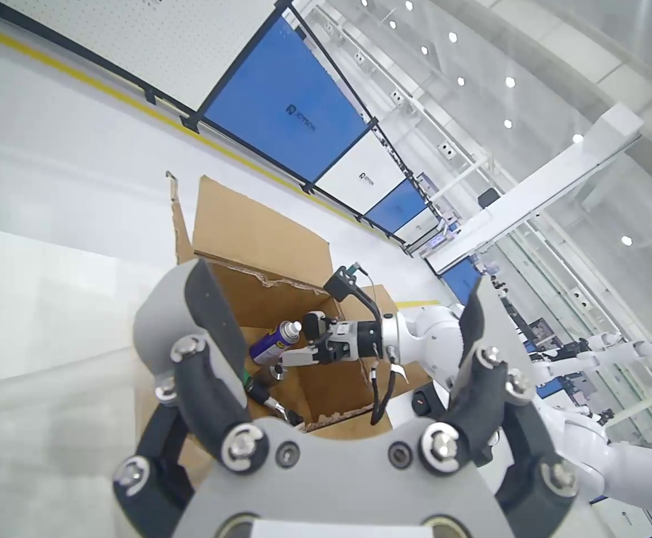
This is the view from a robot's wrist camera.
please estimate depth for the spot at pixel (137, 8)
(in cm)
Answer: approx. 141.9 cm
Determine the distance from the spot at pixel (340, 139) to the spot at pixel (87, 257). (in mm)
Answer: approx. 2844 mm
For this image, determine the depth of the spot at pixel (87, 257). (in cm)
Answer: approx. 40.4 cm
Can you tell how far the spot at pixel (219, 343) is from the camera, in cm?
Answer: approx. 9.3 cm
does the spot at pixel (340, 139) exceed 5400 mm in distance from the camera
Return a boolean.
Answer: false
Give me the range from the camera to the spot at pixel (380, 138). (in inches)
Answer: approx. 120.4 in
